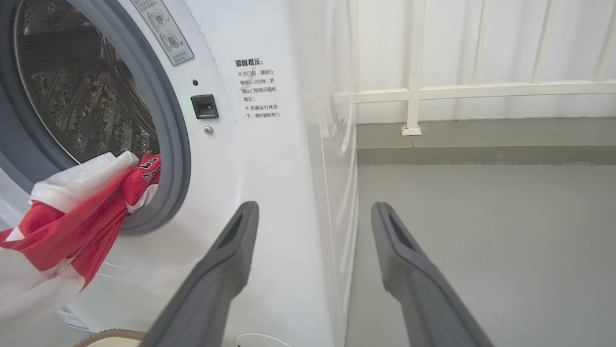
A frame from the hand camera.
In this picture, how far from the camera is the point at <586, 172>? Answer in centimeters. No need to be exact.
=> 88
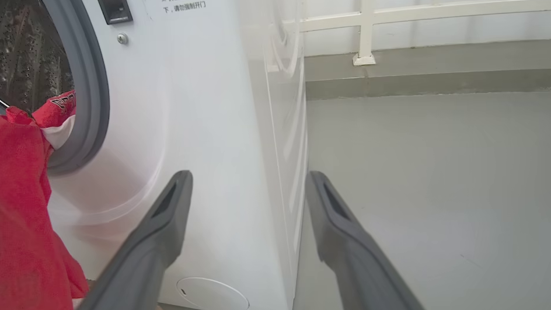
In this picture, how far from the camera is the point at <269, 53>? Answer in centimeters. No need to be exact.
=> 25
